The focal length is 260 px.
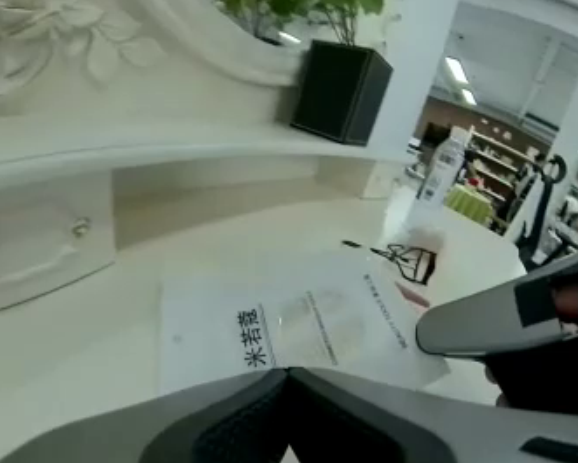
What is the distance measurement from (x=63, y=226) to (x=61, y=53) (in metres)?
0.151

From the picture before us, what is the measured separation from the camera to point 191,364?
0.124 m

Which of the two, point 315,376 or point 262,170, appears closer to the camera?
point 315,376

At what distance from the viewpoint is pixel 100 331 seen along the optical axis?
0.122 meters

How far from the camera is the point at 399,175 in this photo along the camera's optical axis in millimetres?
486

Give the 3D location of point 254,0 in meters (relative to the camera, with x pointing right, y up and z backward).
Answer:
(-0.045, 0.319, -0.299)

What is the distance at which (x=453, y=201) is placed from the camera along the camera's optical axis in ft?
10.670

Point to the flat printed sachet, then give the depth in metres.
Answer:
(285, 327), 0.164 metres

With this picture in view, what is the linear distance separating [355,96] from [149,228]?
0.867ft

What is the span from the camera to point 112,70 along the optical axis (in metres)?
0.186

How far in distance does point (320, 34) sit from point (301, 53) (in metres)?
0.038

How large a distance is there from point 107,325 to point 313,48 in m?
0.360

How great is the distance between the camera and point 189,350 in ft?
0.429

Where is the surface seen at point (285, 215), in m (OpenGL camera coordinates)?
(-0.004, 0.019, -0.314)

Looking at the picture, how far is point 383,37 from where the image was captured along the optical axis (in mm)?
426

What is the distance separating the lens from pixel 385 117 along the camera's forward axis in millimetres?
620

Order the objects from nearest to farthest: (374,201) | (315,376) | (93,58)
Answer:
(315,376), (93,58), (374,201)

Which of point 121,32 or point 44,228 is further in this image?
point 121,32
